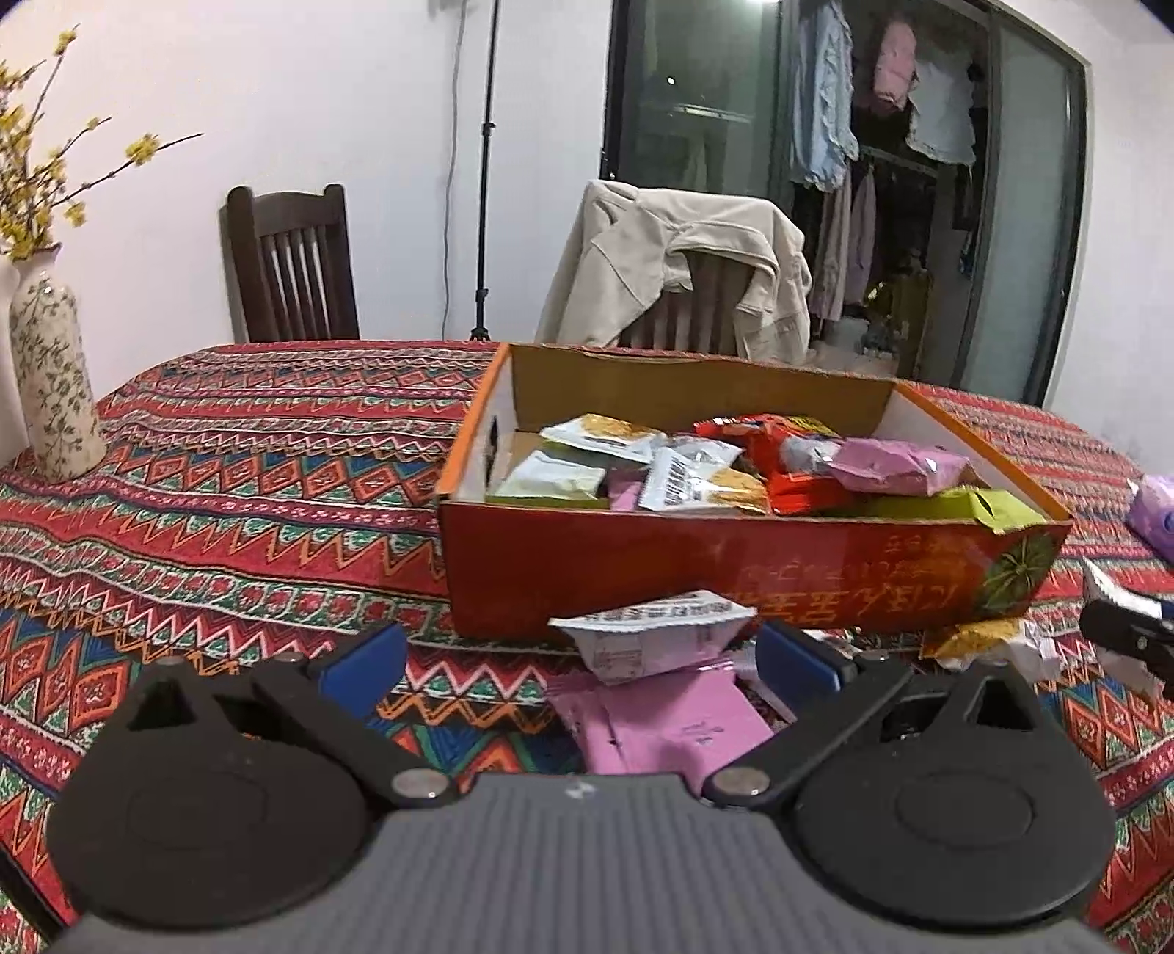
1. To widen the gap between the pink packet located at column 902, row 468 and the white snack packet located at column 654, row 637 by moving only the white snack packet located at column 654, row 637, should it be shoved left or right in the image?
left
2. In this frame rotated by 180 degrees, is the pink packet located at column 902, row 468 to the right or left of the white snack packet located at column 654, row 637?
left
